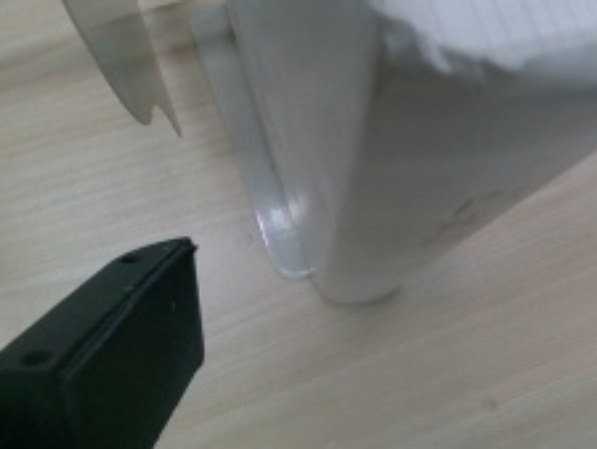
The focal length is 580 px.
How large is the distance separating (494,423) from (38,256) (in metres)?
0.203

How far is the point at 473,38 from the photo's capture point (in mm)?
46

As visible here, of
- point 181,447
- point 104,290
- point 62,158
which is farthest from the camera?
point 62,158

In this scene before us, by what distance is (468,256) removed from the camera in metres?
0.252

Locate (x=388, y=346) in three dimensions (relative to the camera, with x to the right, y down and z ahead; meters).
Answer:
(0.039, 0.052, 0.244)

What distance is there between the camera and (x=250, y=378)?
0.242 metres

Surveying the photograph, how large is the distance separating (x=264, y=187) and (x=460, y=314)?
0.103m

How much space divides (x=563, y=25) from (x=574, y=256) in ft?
0.761

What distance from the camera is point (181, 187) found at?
0.259m

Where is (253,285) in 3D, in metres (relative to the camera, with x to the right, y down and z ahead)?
(-0.018, 0.026, 0.250)

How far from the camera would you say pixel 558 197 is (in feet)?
0.844

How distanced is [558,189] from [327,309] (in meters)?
0.122

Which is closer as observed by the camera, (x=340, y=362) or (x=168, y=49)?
(x=340, y=362)

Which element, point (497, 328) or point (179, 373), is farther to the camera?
point (497, 328)

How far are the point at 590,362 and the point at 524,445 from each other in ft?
0.157

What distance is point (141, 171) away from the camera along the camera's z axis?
26.1cm

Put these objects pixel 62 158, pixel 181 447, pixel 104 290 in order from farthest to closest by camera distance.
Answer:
pixel 62 158 > pixel 181 447 > pixel 104 290

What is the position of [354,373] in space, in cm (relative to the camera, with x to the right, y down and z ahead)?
(2.4, 6.3, 24.2)

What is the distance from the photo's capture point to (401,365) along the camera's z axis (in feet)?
0.795

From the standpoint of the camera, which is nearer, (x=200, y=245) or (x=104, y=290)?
(x=104, y=290)

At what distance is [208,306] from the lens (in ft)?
0.816

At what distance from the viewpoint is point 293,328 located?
24.6 cm

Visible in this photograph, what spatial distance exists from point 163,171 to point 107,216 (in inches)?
1.16
